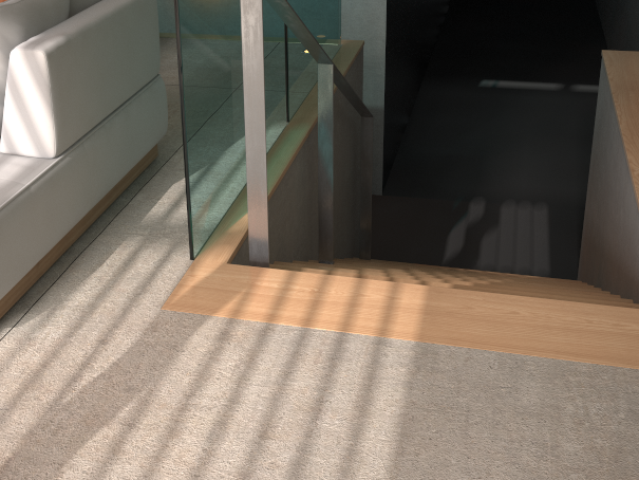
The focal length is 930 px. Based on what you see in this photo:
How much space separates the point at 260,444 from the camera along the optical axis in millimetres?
2323

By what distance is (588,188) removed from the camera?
224 inches

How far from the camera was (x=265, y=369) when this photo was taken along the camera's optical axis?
102 inches

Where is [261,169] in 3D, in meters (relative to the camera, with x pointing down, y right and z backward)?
(-0.23, -0.19, -3.06)

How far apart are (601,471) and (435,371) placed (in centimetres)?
50

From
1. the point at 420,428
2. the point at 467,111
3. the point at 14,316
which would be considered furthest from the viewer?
the point at 467,111

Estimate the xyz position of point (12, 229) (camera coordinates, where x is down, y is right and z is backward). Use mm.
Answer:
(-27, -905, -2696)

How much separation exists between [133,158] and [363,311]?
1.21 m

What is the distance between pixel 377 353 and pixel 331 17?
9.50 feet

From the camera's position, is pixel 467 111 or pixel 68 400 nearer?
pixel 68 400

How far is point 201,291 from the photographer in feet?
9.74

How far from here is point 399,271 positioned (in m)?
4.46

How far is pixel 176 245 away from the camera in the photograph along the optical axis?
3.24 meters

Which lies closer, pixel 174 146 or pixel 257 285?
pixel 257 285

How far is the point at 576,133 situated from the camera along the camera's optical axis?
8.39 m

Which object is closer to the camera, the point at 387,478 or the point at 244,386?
the point at 387,478

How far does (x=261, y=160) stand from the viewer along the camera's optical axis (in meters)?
3.04

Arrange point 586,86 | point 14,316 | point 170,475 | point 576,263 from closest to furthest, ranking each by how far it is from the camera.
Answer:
1. point 170,475
2. point 14,316
3. point 576,263
4. point 586,86

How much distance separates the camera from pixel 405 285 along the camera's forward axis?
301 cm

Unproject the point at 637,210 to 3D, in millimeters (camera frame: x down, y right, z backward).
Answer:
(-115, 1186, -3618)

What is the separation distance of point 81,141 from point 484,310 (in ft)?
4.70

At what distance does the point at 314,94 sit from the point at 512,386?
2493 millimetres

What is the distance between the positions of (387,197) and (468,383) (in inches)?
185
